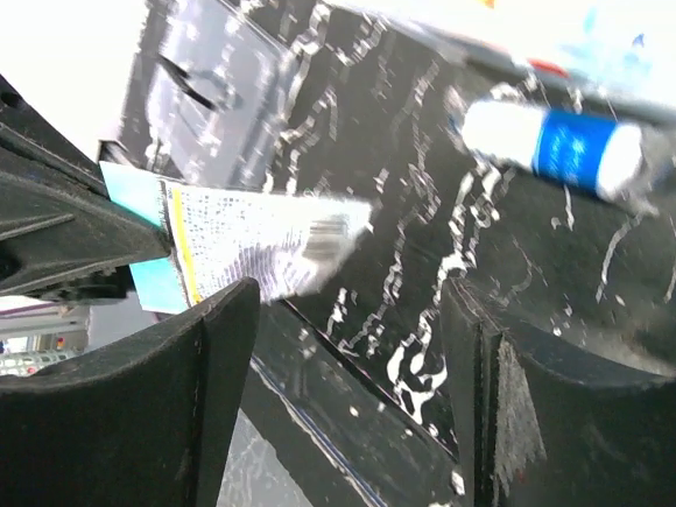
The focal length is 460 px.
Input: How far should I advance the hand so its fingertips are level with the white bottle at (586,153)? Reply in plain English.
Output: The white bottle at (586,153) lies ahead of the gripper tips, along the gripper axis, by 7.3 cm.
Input: Left/right offset of the white bottle at (586,153) with respect to the end effector? Reply in plain English.
Output: The off-center distance of the white bottle at (586,153) from the gripper centerline is 10.4 cm right.
